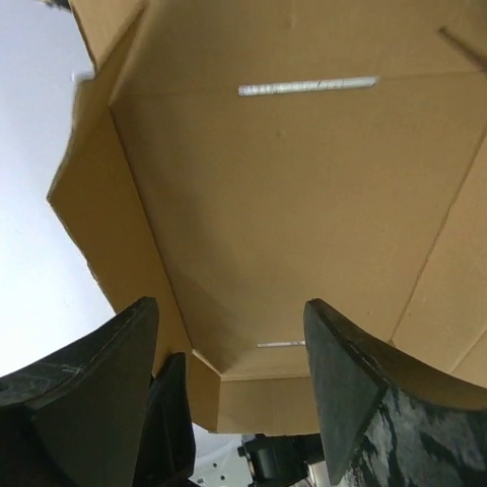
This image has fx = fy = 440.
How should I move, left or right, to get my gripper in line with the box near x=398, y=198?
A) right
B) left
A

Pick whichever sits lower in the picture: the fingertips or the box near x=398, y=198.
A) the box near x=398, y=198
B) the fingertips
B

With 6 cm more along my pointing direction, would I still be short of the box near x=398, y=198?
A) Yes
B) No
A

